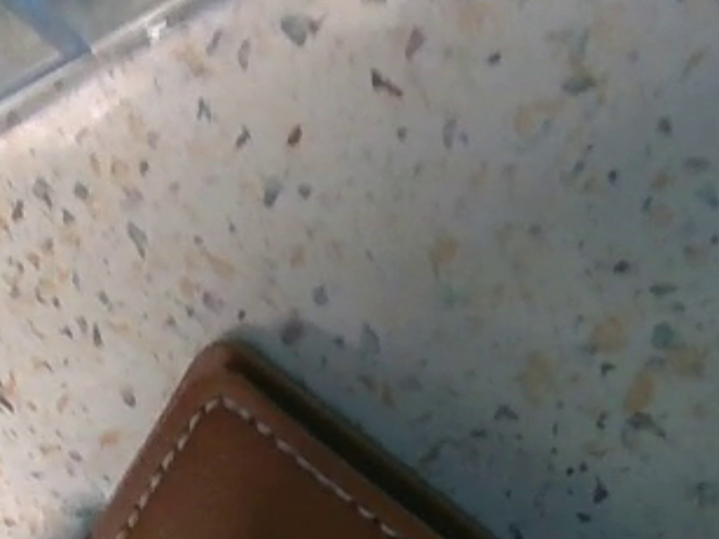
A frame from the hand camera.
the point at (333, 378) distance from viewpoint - 11 cm
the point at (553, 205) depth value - 10 cm
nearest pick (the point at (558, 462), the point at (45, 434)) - the point at (558, 462)
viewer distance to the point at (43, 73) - 12 cm
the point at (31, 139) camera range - 12 cm
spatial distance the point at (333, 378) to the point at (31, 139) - 5 cm
